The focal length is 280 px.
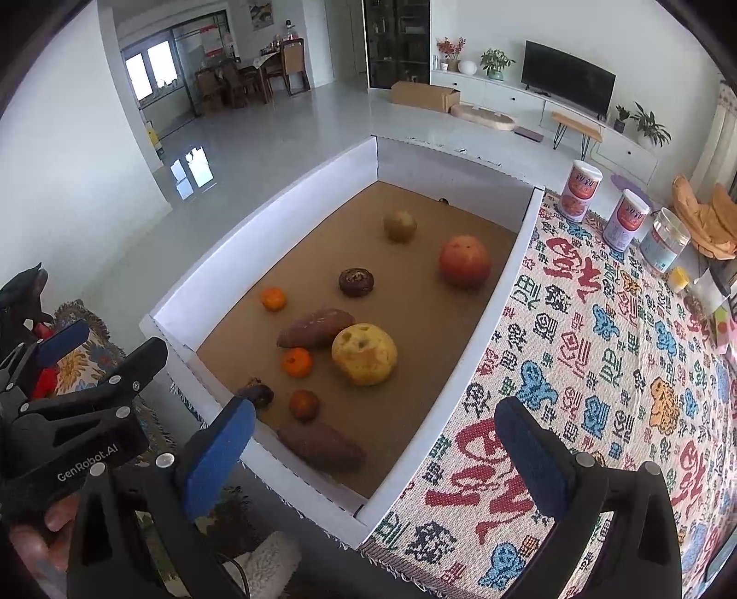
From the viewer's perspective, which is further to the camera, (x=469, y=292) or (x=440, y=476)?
(x=469, y=292)

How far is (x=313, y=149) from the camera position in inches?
68.35

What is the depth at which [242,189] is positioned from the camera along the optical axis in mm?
1520

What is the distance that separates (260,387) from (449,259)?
0.25 meters

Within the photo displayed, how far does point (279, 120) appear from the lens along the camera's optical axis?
2.22 meters

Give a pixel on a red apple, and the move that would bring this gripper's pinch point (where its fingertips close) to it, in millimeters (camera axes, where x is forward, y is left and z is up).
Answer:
(464, 261), offset (179, -104, 100)

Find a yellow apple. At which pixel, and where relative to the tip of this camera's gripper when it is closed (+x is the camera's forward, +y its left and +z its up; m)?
(364, 354), offset (0.116, 0.008, 0.004)

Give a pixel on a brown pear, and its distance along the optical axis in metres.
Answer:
(400, 226), 0.377 metres

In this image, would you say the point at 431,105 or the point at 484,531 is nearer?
the point at 484,531

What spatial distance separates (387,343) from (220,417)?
7.04 inches

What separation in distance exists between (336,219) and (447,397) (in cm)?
33.9

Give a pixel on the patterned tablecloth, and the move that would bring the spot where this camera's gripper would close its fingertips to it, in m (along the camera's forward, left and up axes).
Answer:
[599, 350], offset (0.169, -0.313, -0.010)

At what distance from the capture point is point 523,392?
0.28 metres

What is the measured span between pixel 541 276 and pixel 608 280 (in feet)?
0.51

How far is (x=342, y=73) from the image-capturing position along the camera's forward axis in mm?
3030

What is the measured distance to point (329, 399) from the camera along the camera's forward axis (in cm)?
27.0

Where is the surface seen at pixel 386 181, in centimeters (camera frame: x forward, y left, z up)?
(48.9, -2.6, 25.3)

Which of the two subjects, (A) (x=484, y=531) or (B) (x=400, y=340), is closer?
(A) (x=484, y=531)

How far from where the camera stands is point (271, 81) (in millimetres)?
2800

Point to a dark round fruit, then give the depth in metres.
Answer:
(356,281), 0.329 metres

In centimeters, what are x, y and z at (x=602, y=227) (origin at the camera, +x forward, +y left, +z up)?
(44.0, -49.5, 19.3)

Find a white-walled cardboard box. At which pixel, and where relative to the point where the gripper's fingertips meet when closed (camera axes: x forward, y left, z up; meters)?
(479, 341), offset (0.074, -0.080, 0.018)

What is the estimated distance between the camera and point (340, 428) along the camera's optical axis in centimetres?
25.3
